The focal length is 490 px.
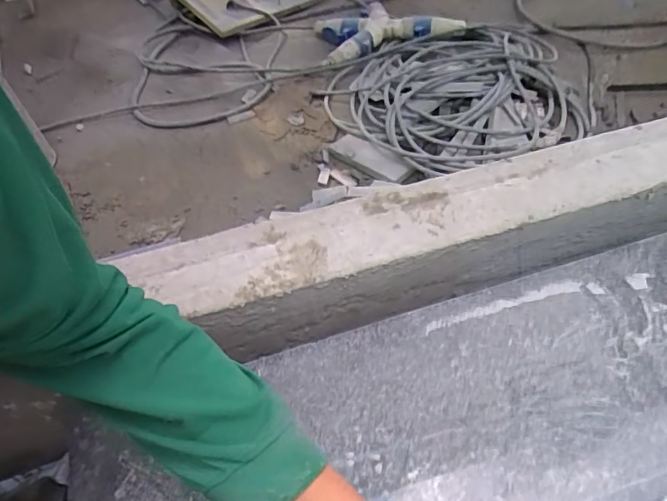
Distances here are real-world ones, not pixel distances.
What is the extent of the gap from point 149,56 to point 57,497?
42.13 inches

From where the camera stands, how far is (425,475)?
0.42m

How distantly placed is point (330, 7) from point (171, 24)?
0.46m

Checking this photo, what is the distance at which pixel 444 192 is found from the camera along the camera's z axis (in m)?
0.62

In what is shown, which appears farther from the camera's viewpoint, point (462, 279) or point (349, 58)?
point (349, 58)

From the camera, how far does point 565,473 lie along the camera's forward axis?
421mm

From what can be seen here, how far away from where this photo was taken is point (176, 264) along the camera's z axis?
0.58m

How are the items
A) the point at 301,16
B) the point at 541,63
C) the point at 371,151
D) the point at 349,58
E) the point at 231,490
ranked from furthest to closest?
the point at 301,16
the point at 349,58
the point at 541,63
the point at 371,151
the point at 231,490

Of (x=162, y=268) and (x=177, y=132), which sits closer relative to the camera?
(x=162, y=268)

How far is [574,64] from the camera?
120.6 centimetres

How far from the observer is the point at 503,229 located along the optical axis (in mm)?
591

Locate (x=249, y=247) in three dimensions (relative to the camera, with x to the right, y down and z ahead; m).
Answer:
(-0.101, -0.004, 0.592)

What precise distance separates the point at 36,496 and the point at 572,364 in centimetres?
65.2

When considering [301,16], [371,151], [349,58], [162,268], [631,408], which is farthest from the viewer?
[301,16]

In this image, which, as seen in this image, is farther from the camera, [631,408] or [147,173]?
[147,173]

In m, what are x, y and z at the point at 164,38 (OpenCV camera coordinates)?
(-0.466, -0.586, 1.349)

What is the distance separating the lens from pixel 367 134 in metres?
0.99

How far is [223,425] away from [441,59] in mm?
1021

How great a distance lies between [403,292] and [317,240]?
0.404 ft

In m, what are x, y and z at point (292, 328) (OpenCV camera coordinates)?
(-0.051, 0.096, 0.604)

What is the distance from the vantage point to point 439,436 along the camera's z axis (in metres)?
0.44

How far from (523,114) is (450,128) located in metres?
0.16

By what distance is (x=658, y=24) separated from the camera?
1.25 metres
